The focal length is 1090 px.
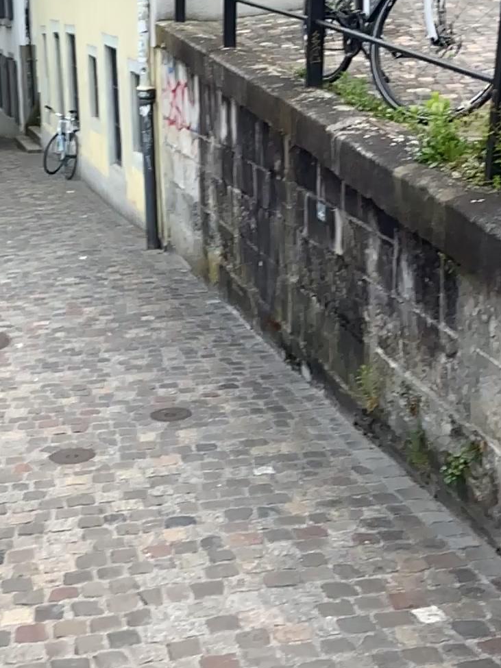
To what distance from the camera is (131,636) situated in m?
3.04

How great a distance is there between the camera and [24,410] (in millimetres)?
4993

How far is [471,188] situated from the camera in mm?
3520

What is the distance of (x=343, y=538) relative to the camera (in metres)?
3.62

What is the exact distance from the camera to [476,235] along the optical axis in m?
3.29

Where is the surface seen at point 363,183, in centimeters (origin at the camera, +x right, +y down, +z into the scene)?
(43, -57, 411)

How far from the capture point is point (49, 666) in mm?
2904

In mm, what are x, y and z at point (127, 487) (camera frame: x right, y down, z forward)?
(-458, 566, 4085)

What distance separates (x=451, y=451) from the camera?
3821 millimetres

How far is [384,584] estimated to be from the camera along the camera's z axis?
3.30 meters

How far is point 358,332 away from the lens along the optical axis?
4667 mm
